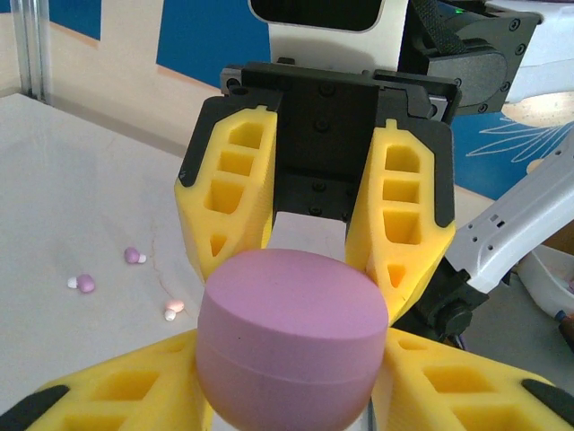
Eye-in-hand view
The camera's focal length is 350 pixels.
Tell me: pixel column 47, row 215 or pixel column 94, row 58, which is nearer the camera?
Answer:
Pixel column 47, row 215 is closest.
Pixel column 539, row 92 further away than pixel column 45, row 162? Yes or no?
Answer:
No.
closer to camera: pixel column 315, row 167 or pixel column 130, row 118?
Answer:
That's pixel column 315, row 167.
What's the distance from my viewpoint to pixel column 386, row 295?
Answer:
It's about 9.2 cm away.
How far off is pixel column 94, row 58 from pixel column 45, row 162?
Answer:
It comes to 26.3 cm.
